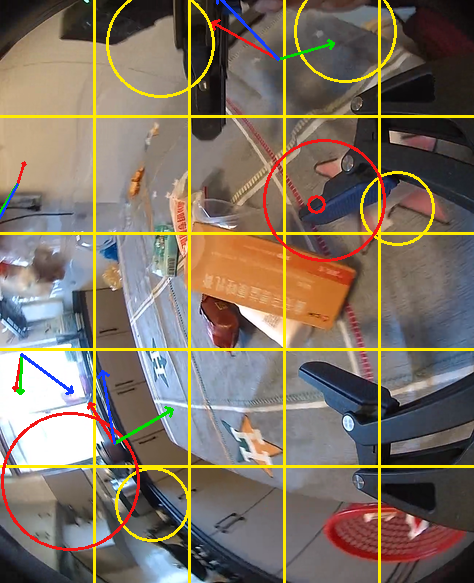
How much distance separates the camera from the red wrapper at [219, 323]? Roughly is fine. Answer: Approx. 8 inches
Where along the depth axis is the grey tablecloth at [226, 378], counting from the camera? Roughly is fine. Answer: Approx. 10 inches
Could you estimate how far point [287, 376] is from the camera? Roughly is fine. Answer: Approx. 8 inches
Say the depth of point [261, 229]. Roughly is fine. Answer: Approx. 8 inches
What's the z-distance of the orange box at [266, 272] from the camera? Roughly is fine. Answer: Approx. 5 inches
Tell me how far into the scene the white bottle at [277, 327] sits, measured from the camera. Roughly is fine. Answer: Approx. 7 inches
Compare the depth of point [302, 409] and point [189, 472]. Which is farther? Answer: Point [189, 472]
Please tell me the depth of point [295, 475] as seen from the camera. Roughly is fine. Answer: Approx. 8 inches
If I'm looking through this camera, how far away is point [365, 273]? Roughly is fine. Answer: Approx. 5 inches
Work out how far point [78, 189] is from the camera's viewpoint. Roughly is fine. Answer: Approx. 22 inches
